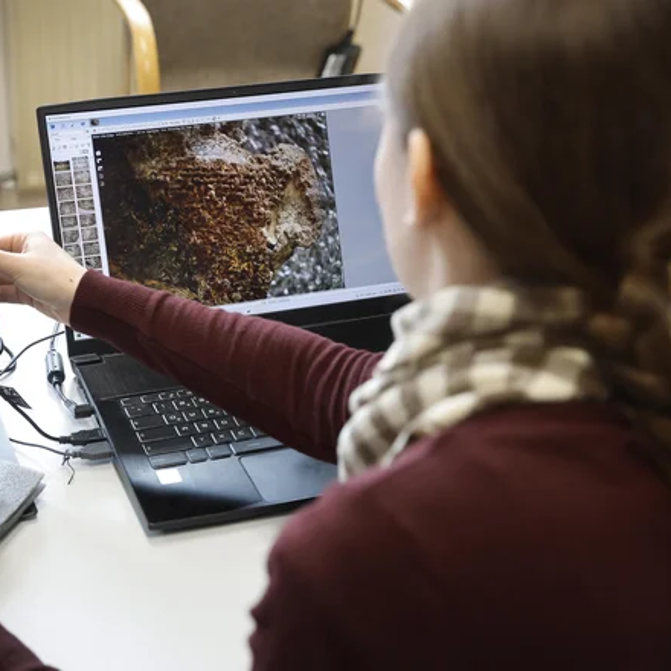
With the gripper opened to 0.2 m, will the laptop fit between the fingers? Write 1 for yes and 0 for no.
0
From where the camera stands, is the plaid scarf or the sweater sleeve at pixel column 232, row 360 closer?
plaid scarf
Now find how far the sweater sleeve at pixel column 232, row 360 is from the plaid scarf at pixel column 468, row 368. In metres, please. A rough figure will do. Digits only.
0.3
